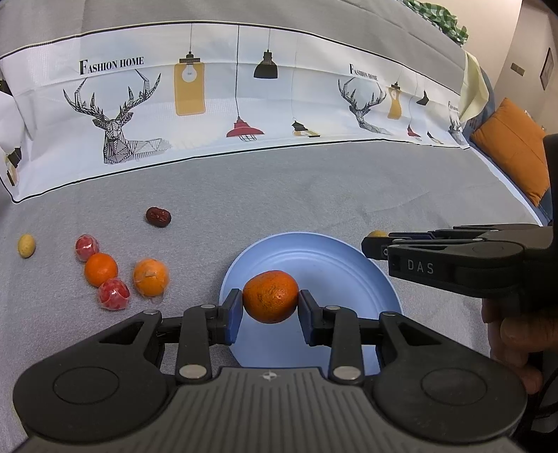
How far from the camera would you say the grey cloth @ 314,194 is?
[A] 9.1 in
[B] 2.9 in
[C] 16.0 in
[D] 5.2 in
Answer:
C
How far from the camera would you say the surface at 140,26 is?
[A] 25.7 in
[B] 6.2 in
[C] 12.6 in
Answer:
C
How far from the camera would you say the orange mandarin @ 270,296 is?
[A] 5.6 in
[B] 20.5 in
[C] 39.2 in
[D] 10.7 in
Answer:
A
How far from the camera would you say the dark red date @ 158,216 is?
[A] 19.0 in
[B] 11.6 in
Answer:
B
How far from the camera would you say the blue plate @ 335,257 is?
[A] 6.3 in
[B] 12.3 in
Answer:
B
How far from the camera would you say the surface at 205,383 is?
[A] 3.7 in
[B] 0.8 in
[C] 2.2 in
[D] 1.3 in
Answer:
C
